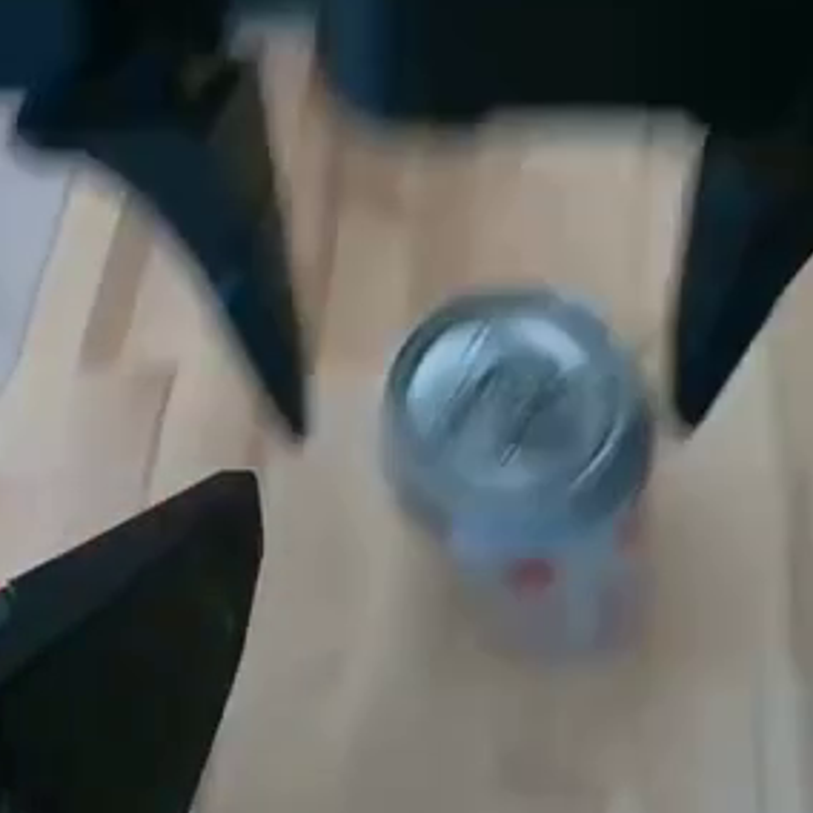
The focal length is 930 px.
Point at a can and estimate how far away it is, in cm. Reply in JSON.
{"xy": [519, 430], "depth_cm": 19.6}
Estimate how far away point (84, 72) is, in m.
0.12
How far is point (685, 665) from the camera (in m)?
0.29
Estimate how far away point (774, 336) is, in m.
0.34
